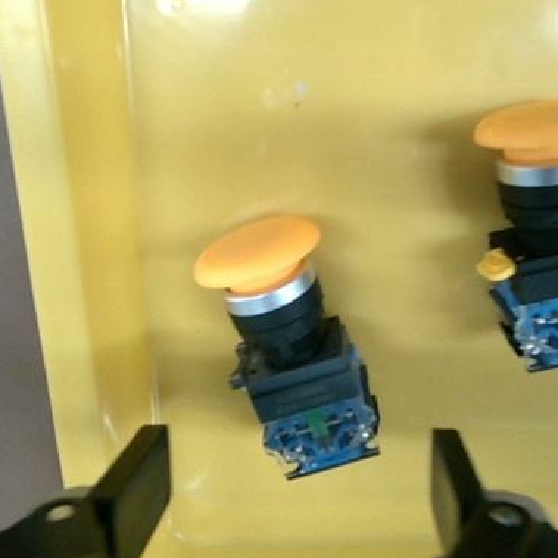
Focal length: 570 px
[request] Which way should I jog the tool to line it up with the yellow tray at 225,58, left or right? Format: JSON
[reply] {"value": "left"}
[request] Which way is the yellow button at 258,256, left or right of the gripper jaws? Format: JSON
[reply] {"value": "left"}
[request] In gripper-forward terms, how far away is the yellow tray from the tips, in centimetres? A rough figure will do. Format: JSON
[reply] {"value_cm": 2}
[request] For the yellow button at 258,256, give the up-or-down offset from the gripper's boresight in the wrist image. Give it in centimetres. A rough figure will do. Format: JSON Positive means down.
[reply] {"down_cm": -6}
